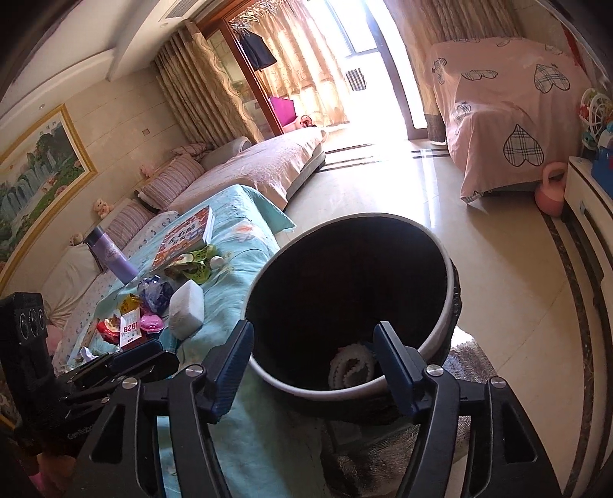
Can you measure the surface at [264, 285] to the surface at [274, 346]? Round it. I get 7 centimeters.
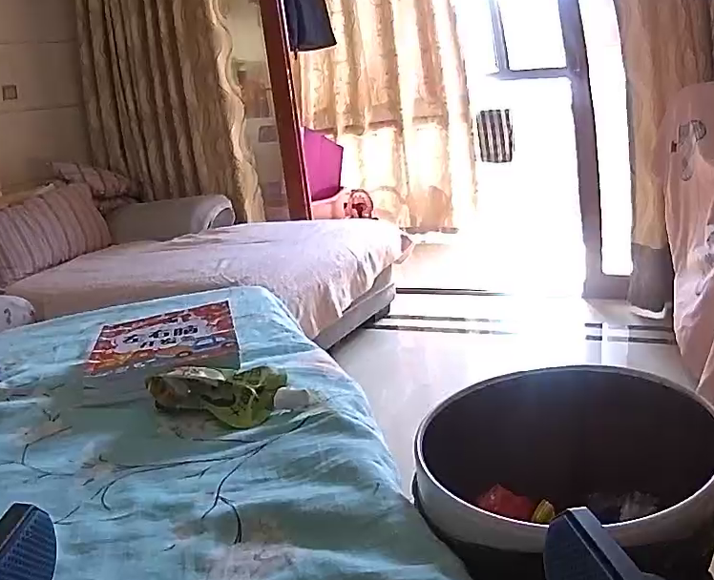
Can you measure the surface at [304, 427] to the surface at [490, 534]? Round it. I get 19 centimeters.
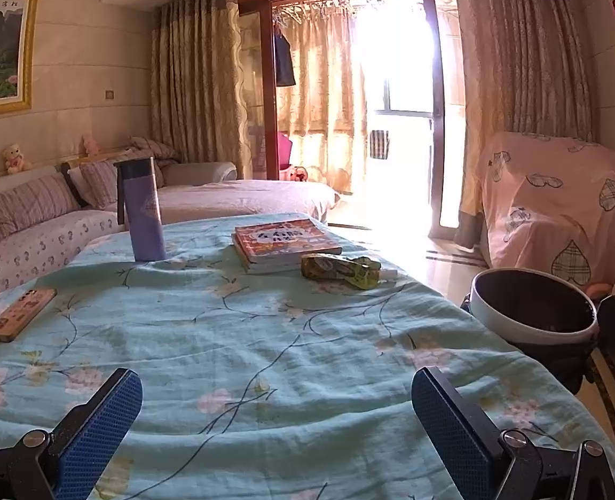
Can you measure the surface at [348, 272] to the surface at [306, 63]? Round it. I get 382 centimeters.
